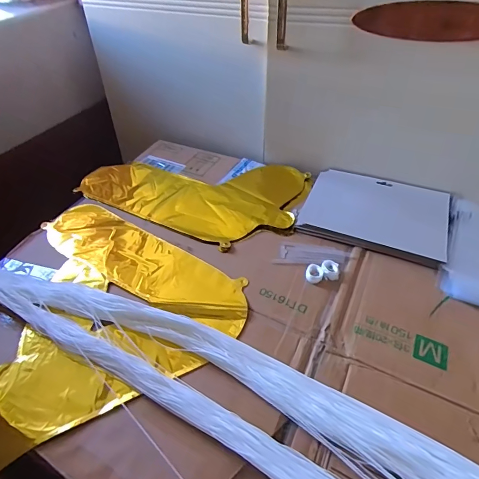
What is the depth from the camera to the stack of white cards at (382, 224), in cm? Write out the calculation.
Edges: (302, 205), (448, 237)
Actual size across the view ≈ 23.7 cm
Size in pixels = √((448 - 302)² + (237 - 205)²) = 149 px
Focal length ≈ 370 px
Depth = focal length · actual size / size in pixels = 370 · 23.7 / 149 = 58.9 cm
